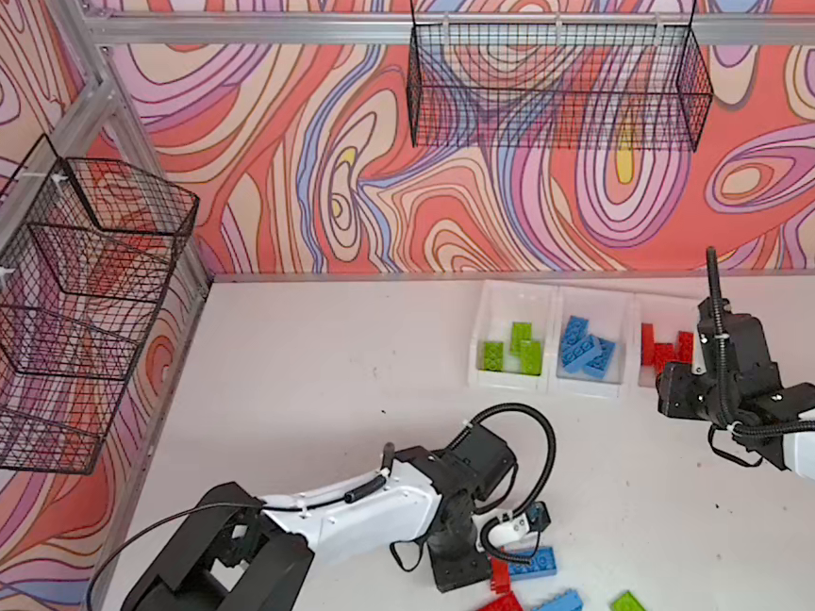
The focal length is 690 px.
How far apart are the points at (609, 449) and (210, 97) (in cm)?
78.3
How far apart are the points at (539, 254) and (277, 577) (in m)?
0.889
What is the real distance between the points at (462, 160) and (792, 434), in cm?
70.3
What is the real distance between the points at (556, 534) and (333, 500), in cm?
45.8
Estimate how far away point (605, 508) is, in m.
0.957
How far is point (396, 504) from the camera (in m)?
0.590
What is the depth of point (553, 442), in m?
0.803
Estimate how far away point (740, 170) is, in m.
1.135
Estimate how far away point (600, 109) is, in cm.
105.0
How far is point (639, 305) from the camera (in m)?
1.100
